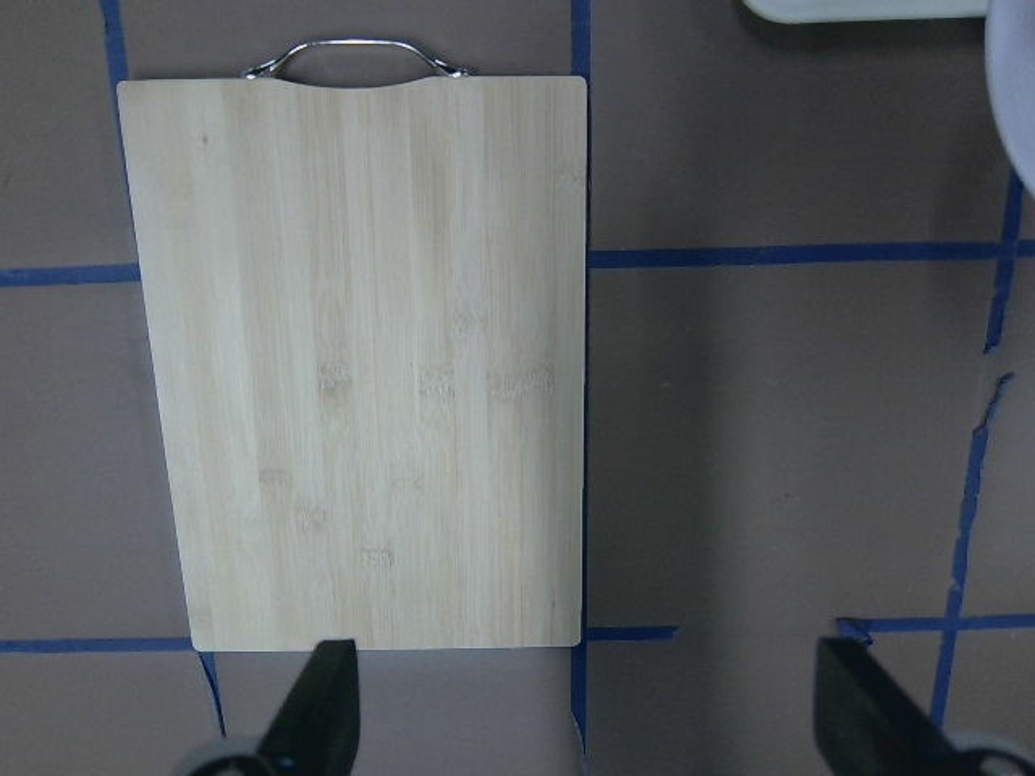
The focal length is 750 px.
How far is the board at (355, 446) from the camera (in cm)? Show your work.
Actual size ≈ 32.1 cm
Edges: (352, 89), (357, 642)
Size in pixels = √((357 − 352)² + (642 − 89)²) = 553 px
Distance = focal length × actual size ÷ size in pixels = 750 × 32.1 ÷ 553 = 43.5 cm
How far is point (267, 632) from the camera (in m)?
0.46
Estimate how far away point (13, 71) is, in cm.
39.0
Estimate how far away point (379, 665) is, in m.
0.48
